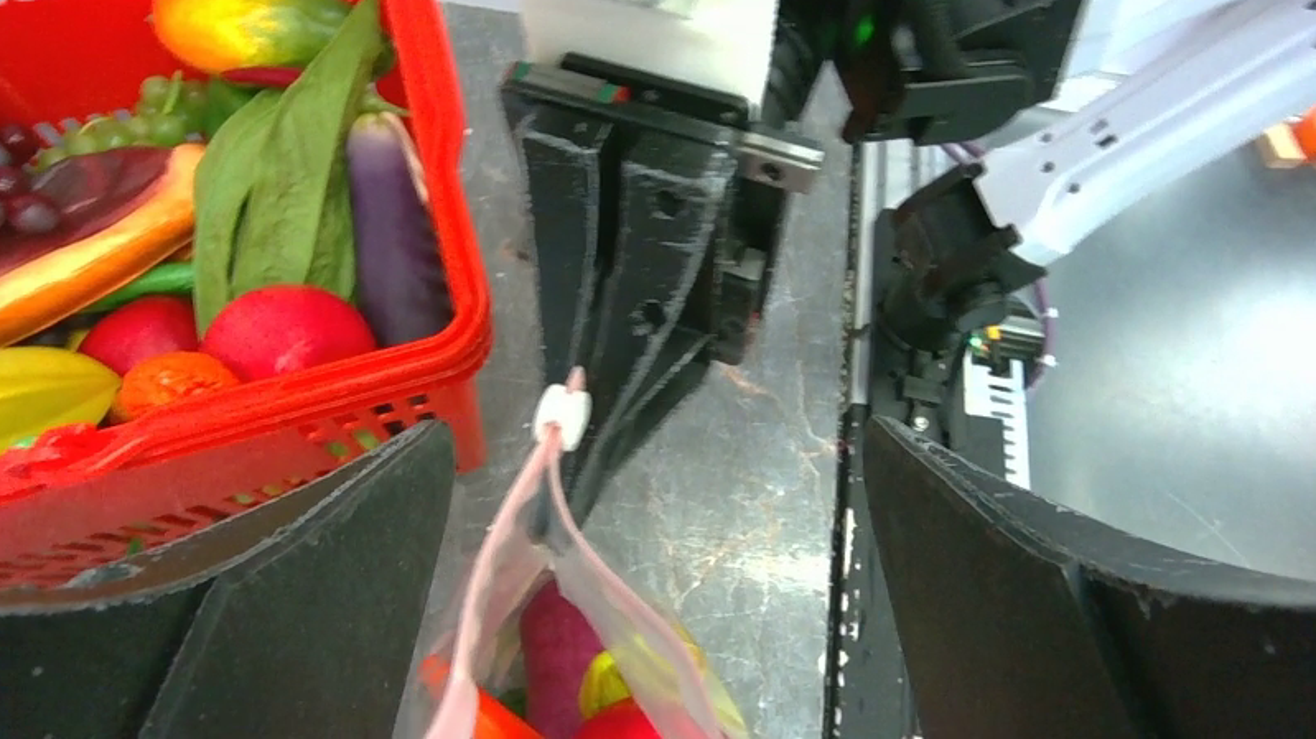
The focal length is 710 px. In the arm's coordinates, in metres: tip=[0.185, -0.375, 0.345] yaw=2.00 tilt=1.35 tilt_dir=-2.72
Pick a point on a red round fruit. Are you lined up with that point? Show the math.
Red round fruit: pixel (287, 328)
Going straight down, the gripper lands at: (642, 615)
Offset right in the image: about -0.159 m
Offset up in the image: about 0.099 m
Image right, in the arm's axes = (cos(yaw), sin(yaw)) = (cos(2.00), sin(2.00)) = (-0.416, 0.909)
Image up, in the arm's axes = (-sin(yaw), cos(yaw)) = (-0.909, -0.416)
Move = offset right * image right + offset up * image up = -0.159 * (-0.416, 0.909) + 0.099 * (-0.909, -0.416) = (-0.024, -0.186) m
Goal = tip + move = (0.185, -0.375) + (-0.024, -0.186) = (0.161, -0.561) m
Length of the move = sqrt((-0.024)^2 + (-0.186)^2) = 0.188 m
Lined up (within 0.02 m)? 0.188 >= 0.02, so no
